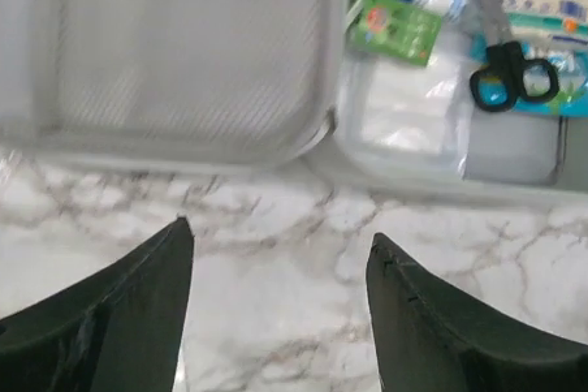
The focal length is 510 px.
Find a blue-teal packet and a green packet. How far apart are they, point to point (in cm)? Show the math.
Blue-teal packet: at (574, 102), depth: about 36.9 cm
Green packet: at (392, 28), depth: about 32.4 cm
Offset across the image: about 14.7 cm
Depth offset = 36.9 - 32.4 = 4.5 cm
Total distance = sqrt(offset across the image^2 + depth offset^2) = sqrt(14.7^2 + 4.5^2) = 15.4 cm
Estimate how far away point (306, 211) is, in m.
0.355
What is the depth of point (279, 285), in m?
0.351
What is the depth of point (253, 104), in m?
0.257
